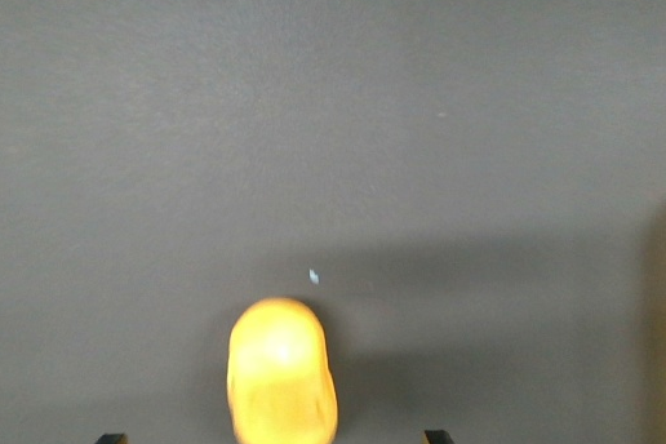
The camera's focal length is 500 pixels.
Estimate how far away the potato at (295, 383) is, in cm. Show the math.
Physical span ≈ 5.8 cm
Endpoints: (227, 396), (332, 376)
Span in the image = √((332 - 227)² + (396 - 376)²) = 107 px
Depth = focal length · physical span / span in the image = 500 · 5.8 / 107 = 27.1 cm
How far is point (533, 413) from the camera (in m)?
0.310
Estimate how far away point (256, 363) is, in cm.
25.9
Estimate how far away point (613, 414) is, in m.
0.310
